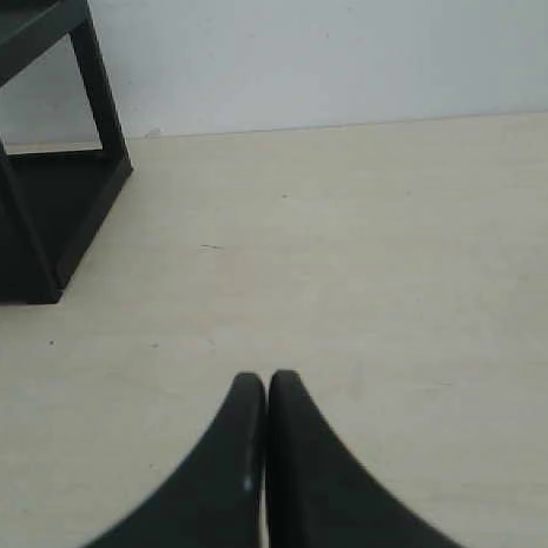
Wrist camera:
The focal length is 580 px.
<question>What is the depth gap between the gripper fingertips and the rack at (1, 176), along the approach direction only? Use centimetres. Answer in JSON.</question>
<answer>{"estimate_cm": 29.1}</answer>
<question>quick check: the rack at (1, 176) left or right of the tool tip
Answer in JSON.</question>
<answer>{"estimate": "left"}</answer>
